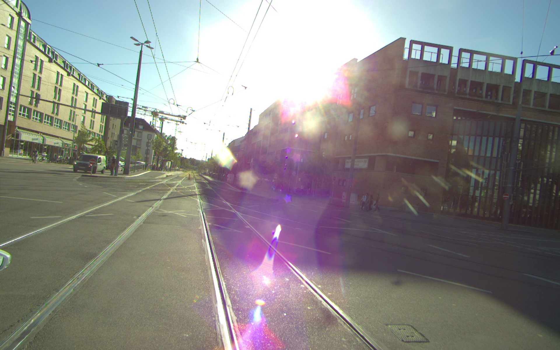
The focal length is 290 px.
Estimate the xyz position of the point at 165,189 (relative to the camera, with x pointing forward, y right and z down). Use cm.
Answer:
(1841, -742, 42)

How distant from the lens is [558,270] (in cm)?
854

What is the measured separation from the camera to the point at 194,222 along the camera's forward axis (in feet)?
27.5

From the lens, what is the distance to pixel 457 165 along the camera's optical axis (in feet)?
116

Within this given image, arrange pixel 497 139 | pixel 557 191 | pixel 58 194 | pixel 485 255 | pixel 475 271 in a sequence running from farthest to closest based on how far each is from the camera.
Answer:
pixel 497 139 → pixel 557 191 → pixel 58 194 → pixel 485 255 → pixel 475 271

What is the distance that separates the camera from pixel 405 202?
35.0 meters

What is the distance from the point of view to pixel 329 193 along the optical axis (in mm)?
48554

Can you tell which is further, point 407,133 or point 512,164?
point 407,133

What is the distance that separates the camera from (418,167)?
37.8m

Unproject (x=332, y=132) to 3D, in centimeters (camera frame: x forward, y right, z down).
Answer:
(4870, 874, -812)

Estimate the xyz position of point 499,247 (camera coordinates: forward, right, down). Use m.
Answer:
(11.91, 9.03, 2.59)

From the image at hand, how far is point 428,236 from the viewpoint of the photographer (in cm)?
1239

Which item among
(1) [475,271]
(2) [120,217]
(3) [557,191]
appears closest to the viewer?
(1) [475,271]

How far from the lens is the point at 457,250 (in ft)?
32.0

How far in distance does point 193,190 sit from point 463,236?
1681cm

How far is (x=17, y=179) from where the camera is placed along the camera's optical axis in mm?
13189

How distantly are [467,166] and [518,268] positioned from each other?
103 ft

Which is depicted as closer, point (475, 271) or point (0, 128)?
point (475, 271)

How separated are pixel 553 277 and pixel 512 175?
25185 mm

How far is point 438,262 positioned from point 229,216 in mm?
6771

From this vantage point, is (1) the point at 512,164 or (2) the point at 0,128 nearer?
(1) the point at 512,164

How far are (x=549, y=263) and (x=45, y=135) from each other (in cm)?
6936

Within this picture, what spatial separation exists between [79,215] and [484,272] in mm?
10192
